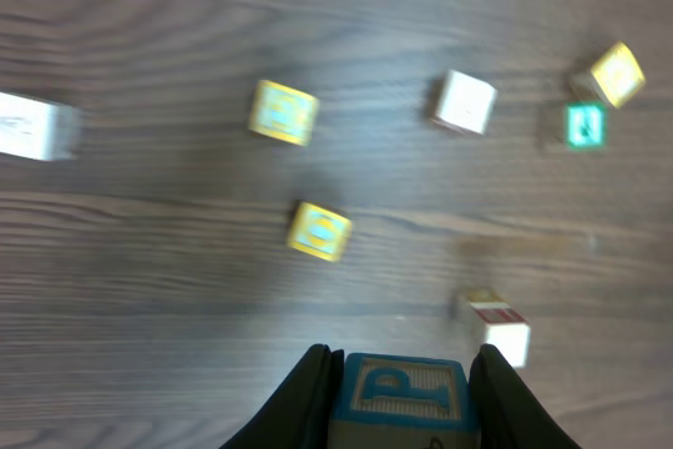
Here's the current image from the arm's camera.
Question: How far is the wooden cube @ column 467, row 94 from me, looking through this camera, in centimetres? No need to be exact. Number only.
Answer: 26

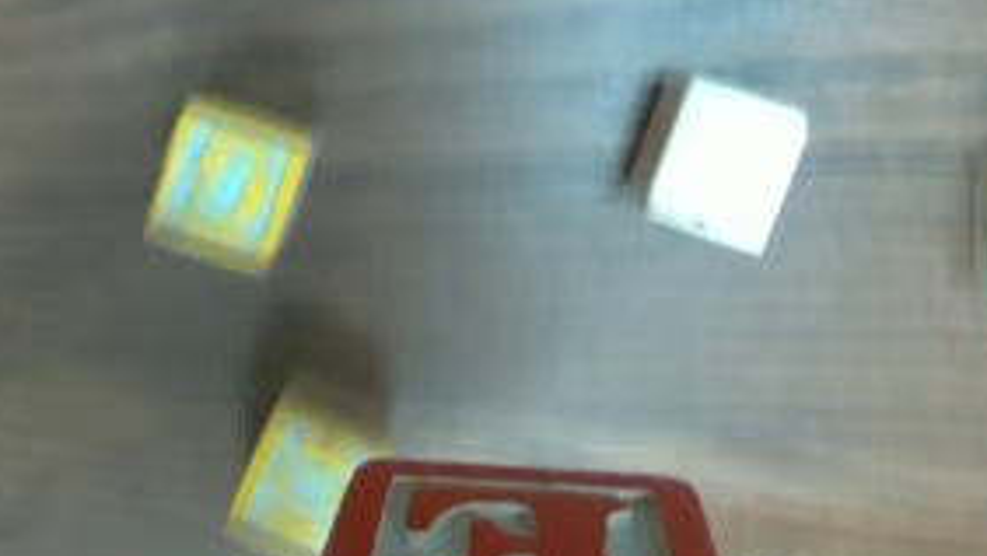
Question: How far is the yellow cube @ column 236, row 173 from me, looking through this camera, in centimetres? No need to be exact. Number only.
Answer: 26

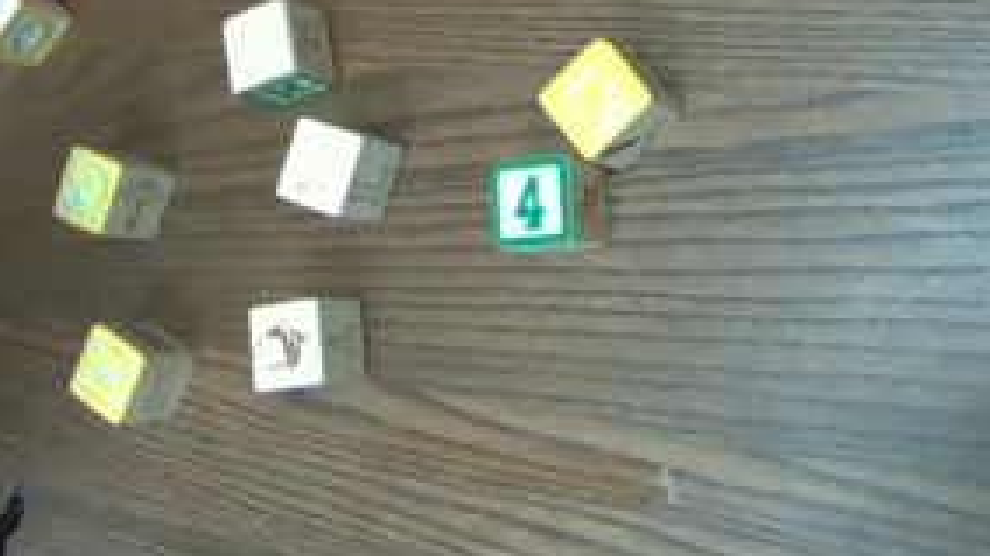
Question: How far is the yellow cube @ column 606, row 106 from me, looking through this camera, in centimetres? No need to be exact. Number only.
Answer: 37

